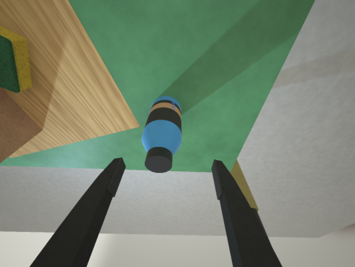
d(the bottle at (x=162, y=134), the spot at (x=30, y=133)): 27 centimetres
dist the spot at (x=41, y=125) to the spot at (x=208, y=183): 208 centimetres
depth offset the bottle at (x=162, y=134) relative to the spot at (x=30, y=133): -9 centimetres
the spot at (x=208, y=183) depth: 205 centimetres
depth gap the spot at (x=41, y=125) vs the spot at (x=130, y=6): 11 centimetres
